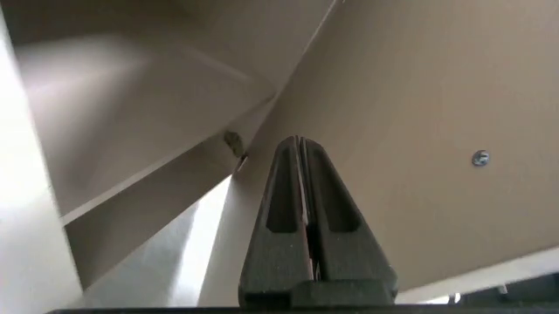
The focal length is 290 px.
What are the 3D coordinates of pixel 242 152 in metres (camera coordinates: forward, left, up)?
(0.641, 0.081, 0.018)

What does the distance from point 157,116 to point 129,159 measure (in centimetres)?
7.7

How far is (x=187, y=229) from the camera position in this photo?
732 millimetres

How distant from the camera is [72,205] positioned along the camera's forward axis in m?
0.273

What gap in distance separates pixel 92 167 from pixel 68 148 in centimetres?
3.4

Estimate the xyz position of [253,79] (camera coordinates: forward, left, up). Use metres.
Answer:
(0.515, 0.044, 0.146)

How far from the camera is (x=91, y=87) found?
359 millimetres

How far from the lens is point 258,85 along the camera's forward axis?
0.512 m

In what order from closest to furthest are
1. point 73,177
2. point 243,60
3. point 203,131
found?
1. point 73,177
2. point 203,131
3. point 243,60

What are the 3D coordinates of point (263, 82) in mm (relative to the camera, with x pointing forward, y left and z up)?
(519, 27, 142)

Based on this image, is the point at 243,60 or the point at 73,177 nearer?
the point at 73,177

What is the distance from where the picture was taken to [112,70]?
1.280 feet

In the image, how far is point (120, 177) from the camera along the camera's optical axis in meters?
0.308

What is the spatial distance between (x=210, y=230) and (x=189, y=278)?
0.132 m

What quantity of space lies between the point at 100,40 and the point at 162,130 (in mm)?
183

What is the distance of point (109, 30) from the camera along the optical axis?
1.422 feet

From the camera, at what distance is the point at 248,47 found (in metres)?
0.504

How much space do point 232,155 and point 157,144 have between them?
0.311m

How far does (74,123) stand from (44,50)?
126 millimetres

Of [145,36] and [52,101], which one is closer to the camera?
[52,101]

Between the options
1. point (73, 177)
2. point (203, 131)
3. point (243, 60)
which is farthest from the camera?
point (243, 60)

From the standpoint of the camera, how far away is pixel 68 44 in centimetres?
38.5

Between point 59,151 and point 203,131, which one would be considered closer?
point 59,151
